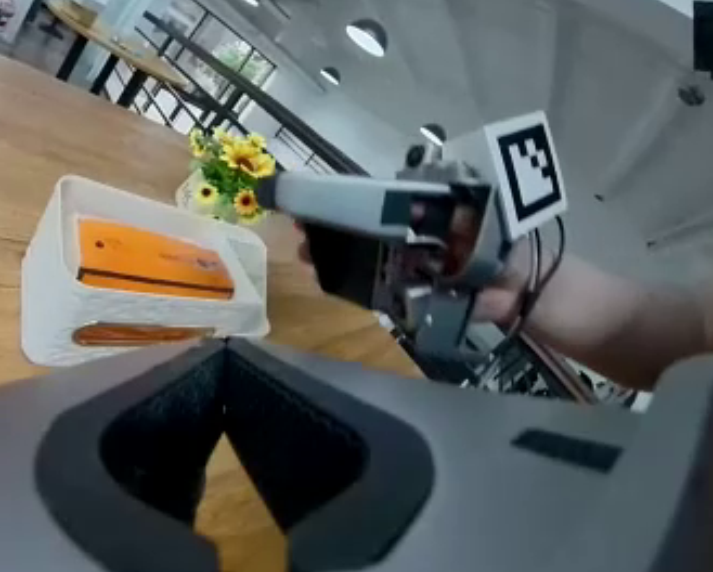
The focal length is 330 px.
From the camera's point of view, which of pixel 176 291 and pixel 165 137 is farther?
pixel 165 137

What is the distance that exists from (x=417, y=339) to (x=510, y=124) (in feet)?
0.467

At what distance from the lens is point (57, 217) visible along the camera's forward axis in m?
0.155

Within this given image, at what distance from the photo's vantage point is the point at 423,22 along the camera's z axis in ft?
10.711

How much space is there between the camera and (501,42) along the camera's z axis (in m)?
2.981

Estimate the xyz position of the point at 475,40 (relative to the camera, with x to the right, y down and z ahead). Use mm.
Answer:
(1555, -2534, 3150)

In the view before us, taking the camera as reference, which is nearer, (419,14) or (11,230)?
(11,230)

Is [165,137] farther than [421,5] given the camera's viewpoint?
No

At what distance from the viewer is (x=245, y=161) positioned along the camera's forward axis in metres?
0.445

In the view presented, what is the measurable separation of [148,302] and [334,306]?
51.5cm

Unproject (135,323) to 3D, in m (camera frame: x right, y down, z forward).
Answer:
(-0.146, 0.035, 0.197)

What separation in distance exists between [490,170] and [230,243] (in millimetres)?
256

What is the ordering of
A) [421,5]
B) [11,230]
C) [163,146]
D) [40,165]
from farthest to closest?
[421,5] → [163,146] → [40,165] → [11,230]

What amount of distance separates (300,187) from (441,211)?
8.1 centimetres

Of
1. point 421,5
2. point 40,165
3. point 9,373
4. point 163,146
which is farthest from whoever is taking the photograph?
point 421,5

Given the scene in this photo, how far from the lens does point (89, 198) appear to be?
19.8 centimetres

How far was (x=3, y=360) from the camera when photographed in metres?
0.151

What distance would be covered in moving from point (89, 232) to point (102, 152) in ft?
1.142

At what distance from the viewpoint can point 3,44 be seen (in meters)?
1.100

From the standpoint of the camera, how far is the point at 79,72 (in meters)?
1.906

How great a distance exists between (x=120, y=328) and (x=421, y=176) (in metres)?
0.232

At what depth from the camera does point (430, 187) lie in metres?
0.184

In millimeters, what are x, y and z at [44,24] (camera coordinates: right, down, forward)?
(-3487, -2958, 1780)
